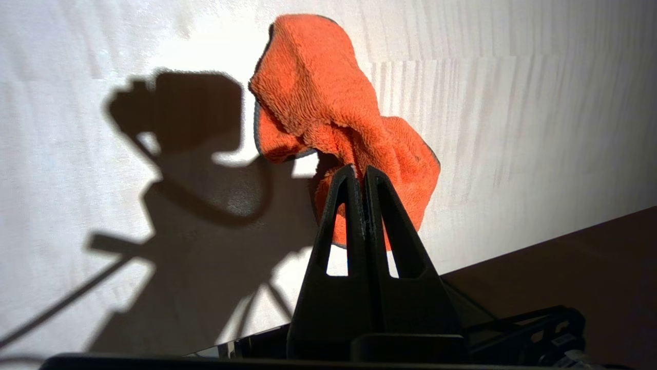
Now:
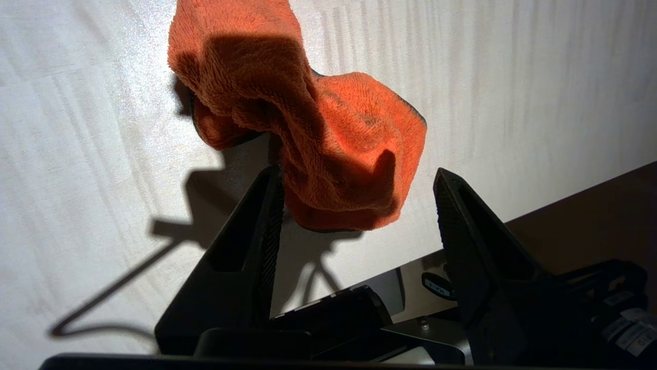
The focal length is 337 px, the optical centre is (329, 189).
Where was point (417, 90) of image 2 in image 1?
[433, 138]
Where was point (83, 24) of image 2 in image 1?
[185, 38]
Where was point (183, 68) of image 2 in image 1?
[274, 91]
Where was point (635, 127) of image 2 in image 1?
[587, 194]
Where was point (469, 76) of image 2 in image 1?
[474, 134]
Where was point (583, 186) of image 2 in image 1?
[547, 237]
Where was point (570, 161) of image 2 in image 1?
[539, 215]
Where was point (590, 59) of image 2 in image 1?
[561, 135]
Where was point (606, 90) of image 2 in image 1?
[570, 162]
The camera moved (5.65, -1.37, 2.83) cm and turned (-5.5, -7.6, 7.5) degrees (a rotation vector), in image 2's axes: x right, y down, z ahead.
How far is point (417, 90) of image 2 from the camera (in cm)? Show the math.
In image 1: (433, 138)
Lens distortion: small
With the camera's turn undone = (433, 138) rotated by (5.5, 7.6, -7.5) degrees = (477, 84)
Shift in x = 477 − 417 = 60 px
Pixels from centre = 477 − 329 = 148 px
Depth = (focal length × move right − pixels from centre × move ahead) ÷ shift = (337 × 5.65 − 148 × 2.83) ÷ 60 = (1904.05 − 418.84) ÷ 60 = 1485.21 ÷ 60 = 24.8 cm
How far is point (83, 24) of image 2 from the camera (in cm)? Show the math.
In image 1: (185, 38)
Lens distortion: small
With the camera's turn undone = (185, 38) rotated by (5.5, 7.6, -7.5) degrees = (210, 24)
Shift in x = 210 − 83 = 127 px
Pixels from centre = 210 − 329 = -119 px
Depth = (focal length × move right − pixels from centre × move ahead) ÷ shift = (337 × 5.65 − (-119) × 2.83) ÷ 127 = (1904.05 − (-336.77)) ÷ 127 = 2240.82 ÷ 127 = 17.6 cm
